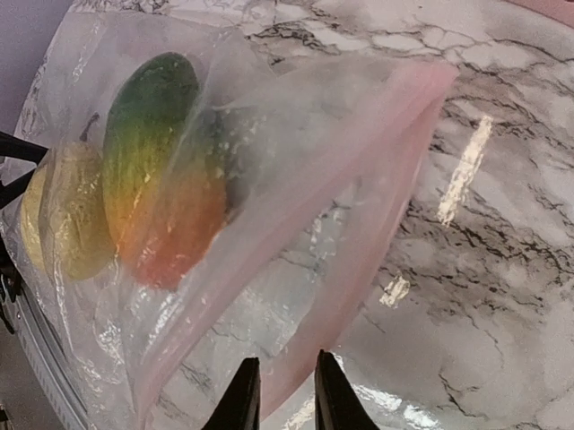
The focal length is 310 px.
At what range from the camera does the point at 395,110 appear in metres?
0.122

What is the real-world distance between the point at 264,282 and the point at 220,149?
0.072m

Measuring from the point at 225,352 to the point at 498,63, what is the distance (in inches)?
7.59

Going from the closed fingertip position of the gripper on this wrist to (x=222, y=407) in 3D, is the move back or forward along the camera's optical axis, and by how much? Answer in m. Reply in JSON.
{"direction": "back", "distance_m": 0.030}

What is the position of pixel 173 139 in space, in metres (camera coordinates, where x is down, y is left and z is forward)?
(-0.032, 0.047, 0.127)

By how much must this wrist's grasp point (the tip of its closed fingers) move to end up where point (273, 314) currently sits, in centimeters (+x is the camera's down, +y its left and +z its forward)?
(-0.4, 0.6, 4.5)

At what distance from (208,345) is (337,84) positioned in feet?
0.487

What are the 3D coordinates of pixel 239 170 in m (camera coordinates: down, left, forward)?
(-0.021, 0.020, 0.152)

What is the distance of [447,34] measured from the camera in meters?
0.113

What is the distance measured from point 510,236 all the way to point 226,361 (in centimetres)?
14.6

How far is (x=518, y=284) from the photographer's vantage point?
9.4 cm

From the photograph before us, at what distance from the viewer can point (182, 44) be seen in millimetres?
188

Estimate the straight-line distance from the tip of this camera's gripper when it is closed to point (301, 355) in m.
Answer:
0.040

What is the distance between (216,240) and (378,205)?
8.2 cm

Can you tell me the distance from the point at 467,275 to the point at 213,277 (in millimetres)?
120

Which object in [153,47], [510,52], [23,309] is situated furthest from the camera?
[23,309]

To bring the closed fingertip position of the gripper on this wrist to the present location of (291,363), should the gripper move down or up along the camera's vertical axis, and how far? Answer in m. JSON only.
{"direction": "down", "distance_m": 0.019}

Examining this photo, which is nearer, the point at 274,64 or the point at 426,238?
the point at 426,238

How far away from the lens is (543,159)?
9.2 cm

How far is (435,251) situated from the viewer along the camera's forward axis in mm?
111

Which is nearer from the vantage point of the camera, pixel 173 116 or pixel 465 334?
pixel 465 334

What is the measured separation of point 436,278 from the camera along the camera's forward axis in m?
0.110

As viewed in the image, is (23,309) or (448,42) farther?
(23,309)

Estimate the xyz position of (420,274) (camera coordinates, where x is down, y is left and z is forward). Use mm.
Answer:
(25, -55, 113)

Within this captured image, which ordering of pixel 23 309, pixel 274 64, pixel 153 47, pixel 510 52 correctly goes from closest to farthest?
pixel 510 52 < pixel 274 64 < pixel 153 47 < pixel 23 309

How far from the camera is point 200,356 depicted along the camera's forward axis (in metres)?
0.156

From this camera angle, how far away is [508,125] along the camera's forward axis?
0.100m
